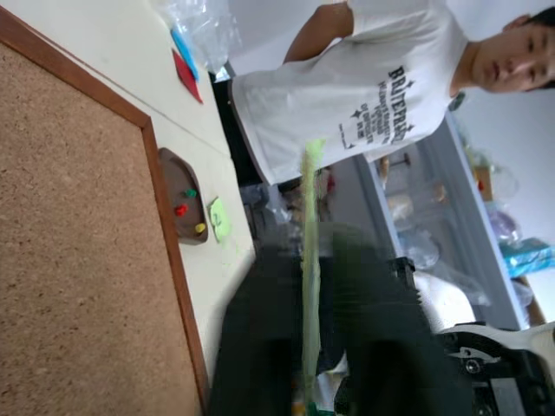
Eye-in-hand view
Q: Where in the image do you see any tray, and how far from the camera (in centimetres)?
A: column 181, row 198, 34cm
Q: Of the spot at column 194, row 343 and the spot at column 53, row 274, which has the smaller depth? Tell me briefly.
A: Looks like the spot at column 53, row 274.
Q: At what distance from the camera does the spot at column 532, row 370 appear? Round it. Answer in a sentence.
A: That's 16cm.
